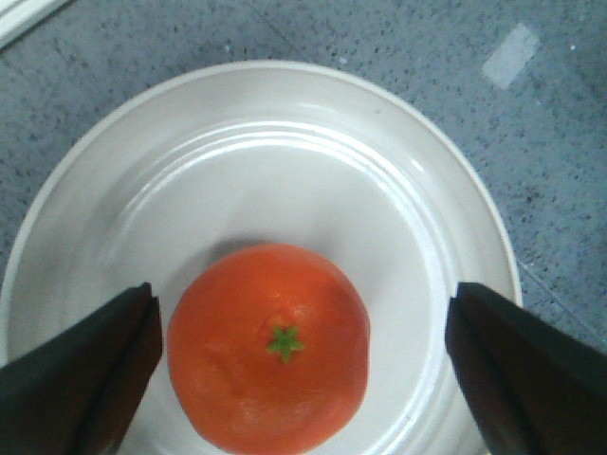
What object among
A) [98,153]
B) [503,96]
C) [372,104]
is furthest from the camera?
[503,96]

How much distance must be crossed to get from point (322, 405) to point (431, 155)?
0.380ft

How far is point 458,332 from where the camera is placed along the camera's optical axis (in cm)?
10.2

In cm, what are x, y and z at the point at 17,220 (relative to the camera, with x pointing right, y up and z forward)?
(-10.9, -0.5, 17.8)

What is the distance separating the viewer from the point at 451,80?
240 millimetres

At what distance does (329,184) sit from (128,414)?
13.9cm

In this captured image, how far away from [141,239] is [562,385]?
0.158 meters

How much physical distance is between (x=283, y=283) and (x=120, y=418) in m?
0.066

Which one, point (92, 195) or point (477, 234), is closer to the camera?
point (92, 195)

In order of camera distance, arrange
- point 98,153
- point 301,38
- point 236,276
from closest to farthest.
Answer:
point 236,276 → point 98,153 → point 301,38

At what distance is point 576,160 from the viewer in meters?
0.251

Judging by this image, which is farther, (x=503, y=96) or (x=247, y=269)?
(x=503, y=96)

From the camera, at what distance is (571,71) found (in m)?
0.261

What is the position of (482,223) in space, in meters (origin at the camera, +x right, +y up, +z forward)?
(0.078, -0.007, 0.205)

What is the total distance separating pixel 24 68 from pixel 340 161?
5.34 inches

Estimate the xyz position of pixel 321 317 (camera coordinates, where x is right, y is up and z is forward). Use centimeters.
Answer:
(0.5, -3.4, 14.4)

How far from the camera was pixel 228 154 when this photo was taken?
20.0 cm

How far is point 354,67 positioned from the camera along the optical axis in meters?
0.227

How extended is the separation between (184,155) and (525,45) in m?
0.193

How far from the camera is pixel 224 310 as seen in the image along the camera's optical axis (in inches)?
5.60

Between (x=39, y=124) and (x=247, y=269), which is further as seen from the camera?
(x=39, y=124)

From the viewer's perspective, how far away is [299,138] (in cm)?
20.7

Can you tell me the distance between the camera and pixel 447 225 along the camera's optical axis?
0.214m
